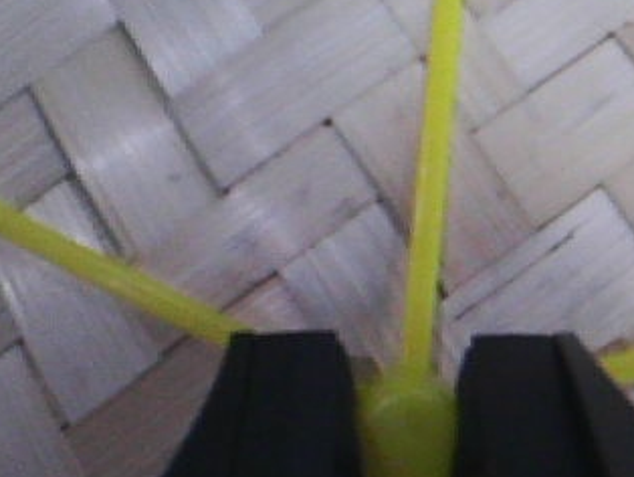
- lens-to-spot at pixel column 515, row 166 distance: 13.3 centimetres.
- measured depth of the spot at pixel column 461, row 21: 13.6 centimetres.
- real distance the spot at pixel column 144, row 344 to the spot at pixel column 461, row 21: 6.1 centimetres.
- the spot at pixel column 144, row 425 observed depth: 13.5 centimetres.
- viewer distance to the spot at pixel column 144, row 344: 13.5 centimetres.
